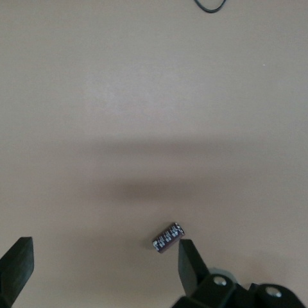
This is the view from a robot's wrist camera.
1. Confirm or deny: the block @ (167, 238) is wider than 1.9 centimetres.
Yes.
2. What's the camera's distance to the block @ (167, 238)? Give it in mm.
482 millimetres.
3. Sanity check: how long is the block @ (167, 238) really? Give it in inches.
2.6 inches.
